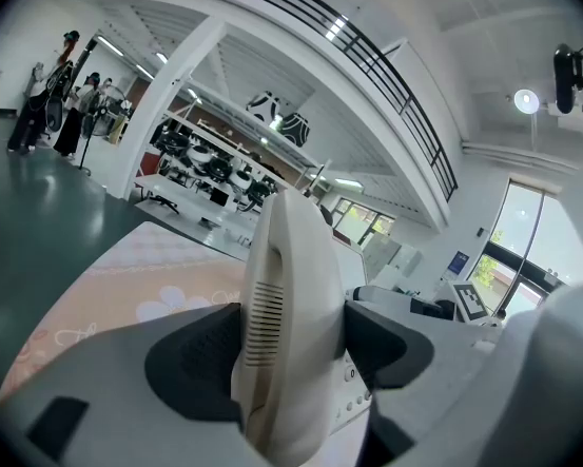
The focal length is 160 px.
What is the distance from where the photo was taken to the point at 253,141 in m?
5.539

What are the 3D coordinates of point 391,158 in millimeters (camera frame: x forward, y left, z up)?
(1885, -1419, 1044)

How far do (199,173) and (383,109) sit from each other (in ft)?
7.514

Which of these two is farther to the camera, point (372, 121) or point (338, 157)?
point (338, 157)

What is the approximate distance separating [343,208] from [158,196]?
201.88 inches

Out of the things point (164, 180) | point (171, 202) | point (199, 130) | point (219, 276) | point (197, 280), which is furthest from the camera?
point (171, 202)

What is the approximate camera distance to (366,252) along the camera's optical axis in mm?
3900

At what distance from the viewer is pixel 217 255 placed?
57.6 cm

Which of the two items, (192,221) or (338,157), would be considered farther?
(338,157)

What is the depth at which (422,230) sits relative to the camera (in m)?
3.173

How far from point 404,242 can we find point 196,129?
178.19 inches

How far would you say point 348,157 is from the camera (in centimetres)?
325.4

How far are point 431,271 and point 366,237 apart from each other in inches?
85.42

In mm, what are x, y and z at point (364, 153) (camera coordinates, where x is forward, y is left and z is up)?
(2711, -1419, 1549)

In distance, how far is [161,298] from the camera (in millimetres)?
295

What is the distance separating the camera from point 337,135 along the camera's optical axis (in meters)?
2.658

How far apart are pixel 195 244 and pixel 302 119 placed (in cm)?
179.7

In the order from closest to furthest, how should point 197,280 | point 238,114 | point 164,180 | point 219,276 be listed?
point 197,280, point 219,276, point 238,114, point 164,180

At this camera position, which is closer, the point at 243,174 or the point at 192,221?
the point at 243,174

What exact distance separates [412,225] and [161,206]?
17.316 feet

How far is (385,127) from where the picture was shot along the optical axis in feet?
5.390

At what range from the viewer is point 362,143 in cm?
246.0

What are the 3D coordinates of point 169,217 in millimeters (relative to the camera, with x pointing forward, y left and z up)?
(2025, 1813, 211)
